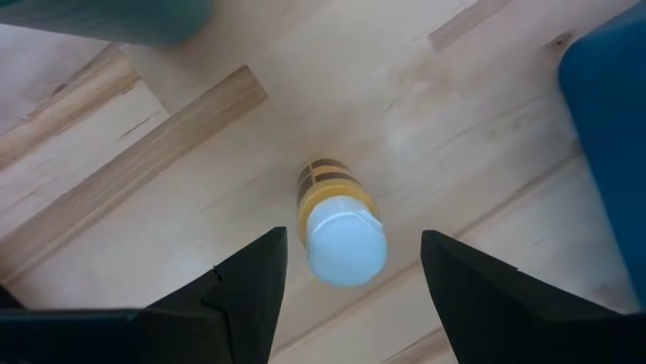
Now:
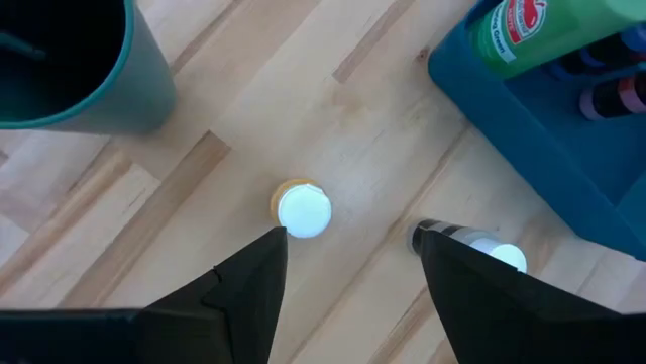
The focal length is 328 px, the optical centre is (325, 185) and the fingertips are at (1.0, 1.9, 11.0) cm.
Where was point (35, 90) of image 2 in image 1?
out of view
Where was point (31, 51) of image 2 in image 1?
out of view
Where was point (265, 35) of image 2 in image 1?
out of view
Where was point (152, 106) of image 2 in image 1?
[177, 16]
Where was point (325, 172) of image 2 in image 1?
[378, 161]
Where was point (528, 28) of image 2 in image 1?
out of view
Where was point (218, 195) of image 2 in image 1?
[238, 152]
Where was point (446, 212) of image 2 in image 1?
[505, 250]
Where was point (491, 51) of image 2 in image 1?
out of view
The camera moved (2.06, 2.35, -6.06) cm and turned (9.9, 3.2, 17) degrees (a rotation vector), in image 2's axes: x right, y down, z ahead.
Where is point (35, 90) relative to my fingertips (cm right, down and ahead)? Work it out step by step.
Match in image 1: out of view, so can't triangulate
Estimated depth ~ 16.8 cm
Right of the camera ~ -15.1 cm
Down from the camera ~ -4.9 cm
From the fingertips = (right, down, depth) - fingertips = (-15.1, -4.9, 16.8) - (1.0, 1.9, 11.0) = (-16.1, -6.8, 5.8) cm
Between the fingers? no
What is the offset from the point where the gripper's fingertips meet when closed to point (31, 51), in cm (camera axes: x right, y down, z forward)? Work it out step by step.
Match in image 1: out of view, so can't triangulate
Estimated depth ~ 15.3 cm
Right of the camera ~ -13.9 cm
Down from the camera ~ -6.3 cm
From the fingertips = (right, down, depth) - fingertips = (-13.9, -6.3, 15.3) - (1.0, 1.9, 11.0) = (-14.9, -8.2, 4.3) cm
Between the fingers? no
